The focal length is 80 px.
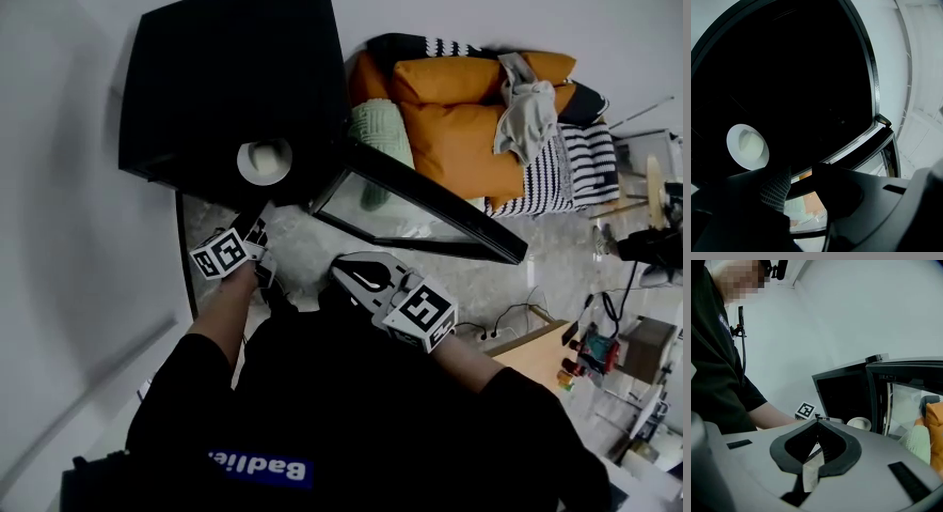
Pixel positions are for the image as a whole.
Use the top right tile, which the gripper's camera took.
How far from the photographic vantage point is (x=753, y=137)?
18.6cm

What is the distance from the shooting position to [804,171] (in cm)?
25.0

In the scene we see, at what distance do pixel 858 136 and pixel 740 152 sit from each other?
1.046 ft

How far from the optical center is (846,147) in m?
0.233

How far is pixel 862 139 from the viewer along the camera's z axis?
225 millimetres

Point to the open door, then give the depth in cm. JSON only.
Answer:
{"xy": [866, 145], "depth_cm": 20.7}

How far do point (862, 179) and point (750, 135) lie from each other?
0.251 m

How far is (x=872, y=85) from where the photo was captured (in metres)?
0.151

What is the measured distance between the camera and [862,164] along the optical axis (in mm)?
202

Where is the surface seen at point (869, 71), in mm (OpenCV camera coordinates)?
(103, -101, 132)

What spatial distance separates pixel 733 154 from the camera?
129mm

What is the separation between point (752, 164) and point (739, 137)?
0.085 meters

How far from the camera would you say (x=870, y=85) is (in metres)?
0.151

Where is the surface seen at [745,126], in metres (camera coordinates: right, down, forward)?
(-0.225, 0.005, 0.204)
